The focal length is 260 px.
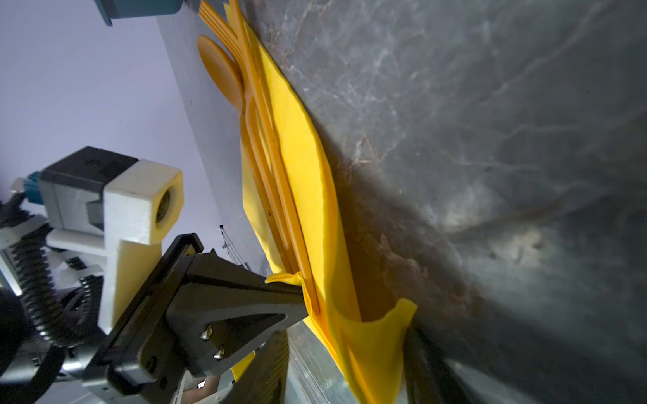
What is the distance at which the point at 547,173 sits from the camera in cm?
4.3

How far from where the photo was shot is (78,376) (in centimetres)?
17.9

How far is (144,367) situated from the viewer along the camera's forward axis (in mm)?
141

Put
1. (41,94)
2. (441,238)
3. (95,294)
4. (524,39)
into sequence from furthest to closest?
(41,94)
(95,294)
(441,238)
(524,39)

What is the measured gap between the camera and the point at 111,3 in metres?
0.21

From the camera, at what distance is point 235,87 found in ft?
0.55

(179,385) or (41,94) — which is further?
(41,94)

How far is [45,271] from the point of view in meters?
0.14

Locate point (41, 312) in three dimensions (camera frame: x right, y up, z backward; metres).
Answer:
(-0.133, -0.049, -0.138)

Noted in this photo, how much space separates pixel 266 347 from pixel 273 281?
0.10 meters

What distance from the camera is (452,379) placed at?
6.6cm

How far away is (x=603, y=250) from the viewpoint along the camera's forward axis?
3.9cm

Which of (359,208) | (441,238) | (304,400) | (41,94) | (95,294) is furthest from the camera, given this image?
(41,94)

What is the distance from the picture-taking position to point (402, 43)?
0.06m

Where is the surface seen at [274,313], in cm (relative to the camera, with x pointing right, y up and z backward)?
(-3.3, -7.3, -18.9)

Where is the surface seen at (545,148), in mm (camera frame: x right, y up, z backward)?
(39, 9, -42)

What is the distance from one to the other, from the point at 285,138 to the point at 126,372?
0.443ft

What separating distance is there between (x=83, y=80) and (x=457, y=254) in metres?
0.76

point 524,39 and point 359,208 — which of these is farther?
point 359,208

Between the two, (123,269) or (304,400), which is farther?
(304,400)

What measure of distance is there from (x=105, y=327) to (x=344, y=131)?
0.17m

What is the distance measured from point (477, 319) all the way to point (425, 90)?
2.24 inches

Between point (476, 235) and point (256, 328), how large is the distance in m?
0.17
